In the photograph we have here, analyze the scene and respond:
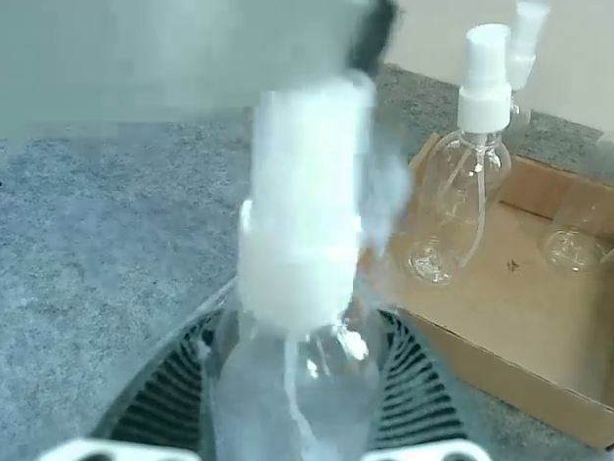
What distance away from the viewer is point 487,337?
24.6 centimetres

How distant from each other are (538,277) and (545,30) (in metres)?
0.23

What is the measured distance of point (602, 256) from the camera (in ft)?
0.93

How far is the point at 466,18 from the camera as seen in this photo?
40.1cm

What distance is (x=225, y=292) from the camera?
271 millimetres

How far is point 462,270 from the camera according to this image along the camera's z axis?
0.913ft

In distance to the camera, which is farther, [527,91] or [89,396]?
[527,91]

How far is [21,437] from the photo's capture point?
21.4cm

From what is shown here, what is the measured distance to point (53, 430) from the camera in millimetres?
217

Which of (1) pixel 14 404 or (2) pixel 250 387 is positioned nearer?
(2) pixel 250 387

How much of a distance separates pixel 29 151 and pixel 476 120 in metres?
0.35

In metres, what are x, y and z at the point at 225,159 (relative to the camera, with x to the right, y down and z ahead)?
(-0.067, -0.058, 0.361)

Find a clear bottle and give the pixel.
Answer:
(287, 408)

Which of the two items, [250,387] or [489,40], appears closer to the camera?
[250,387]

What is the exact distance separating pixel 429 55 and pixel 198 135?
0.24m

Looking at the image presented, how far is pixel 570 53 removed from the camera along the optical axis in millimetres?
370

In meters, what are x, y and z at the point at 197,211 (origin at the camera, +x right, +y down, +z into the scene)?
(-0.078, -0.013, 0.319)

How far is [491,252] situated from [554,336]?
0.213ft
